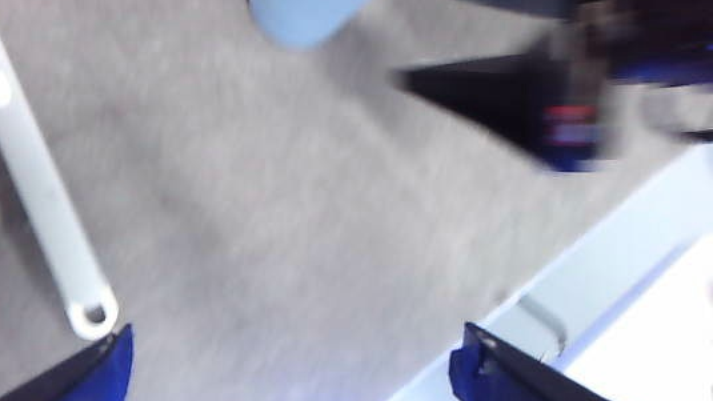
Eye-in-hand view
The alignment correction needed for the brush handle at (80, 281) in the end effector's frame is 0.103 metres to the left and 0.056 metres down.
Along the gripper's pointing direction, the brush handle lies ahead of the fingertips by 0.155 metres.
